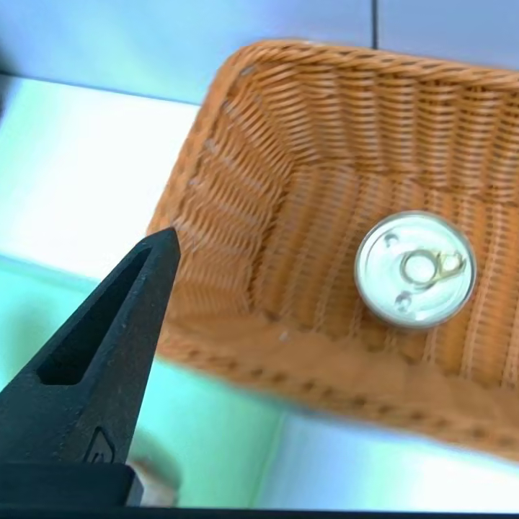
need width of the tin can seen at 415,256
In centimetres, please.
6.6
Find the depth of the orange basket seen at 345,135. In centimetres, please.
31.4
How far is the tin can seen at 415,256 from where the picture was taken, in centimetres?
26.8
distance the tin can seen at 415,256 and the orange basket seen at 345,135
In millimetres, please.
101
